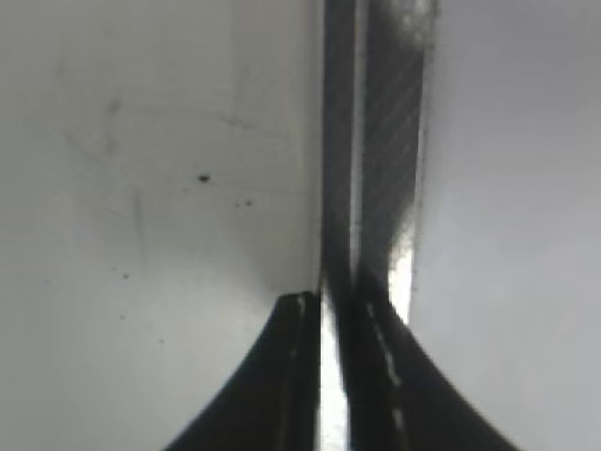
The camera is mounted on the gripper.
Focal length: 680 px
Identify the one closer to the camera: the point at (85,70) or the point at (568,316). The point at (85,70).
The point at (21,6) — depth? Around 10.1cm.
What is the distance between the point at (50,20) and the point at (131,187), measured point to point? Around 3.0cm.
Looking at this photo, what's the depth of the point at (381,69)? Around 10.4cm.
